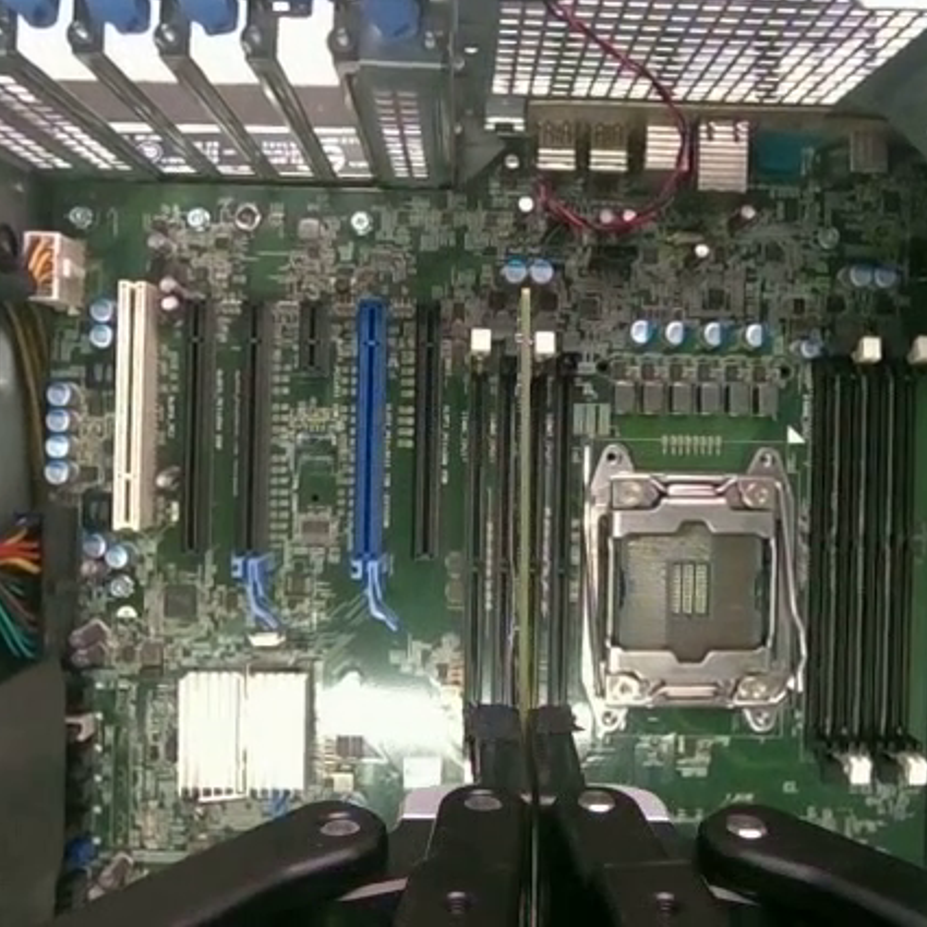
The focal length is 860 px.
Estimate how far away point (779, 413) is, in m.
0.312
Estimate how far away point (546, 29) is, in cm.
22.6
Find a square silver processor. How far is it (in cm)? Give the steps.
Location: (692, 622)
Opposite edges: (694, 474), (694, 705)
Size in pixels = 705 - 474 = 231 px
True size ≈ 8.3 cm
Distance = focal length × true size / size in pixels = 860 × 8.3 / 231 = 30.9 cm
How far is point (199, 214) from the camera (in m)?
0.308
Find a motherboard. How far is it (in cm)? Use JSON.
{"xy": [406, 459], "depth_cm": 30.8}
